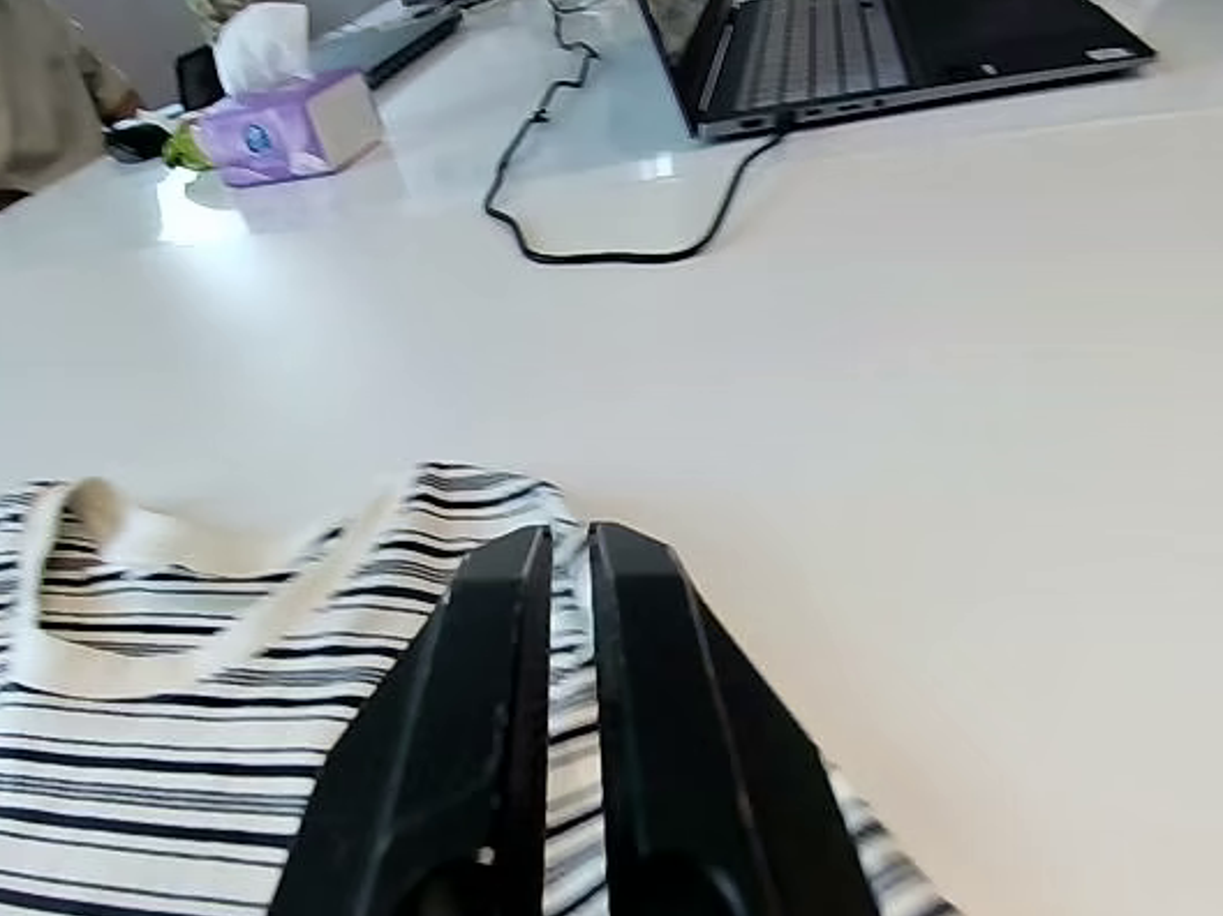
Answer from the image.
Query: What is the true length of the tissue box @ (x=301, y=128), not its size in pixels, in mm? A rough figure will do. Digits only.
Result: 149
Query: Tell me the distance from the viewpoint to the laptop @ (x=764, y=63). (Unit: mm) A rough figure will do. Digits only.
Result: 536
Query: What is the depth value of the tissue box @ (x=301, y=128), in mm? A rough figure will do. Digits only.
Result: 573
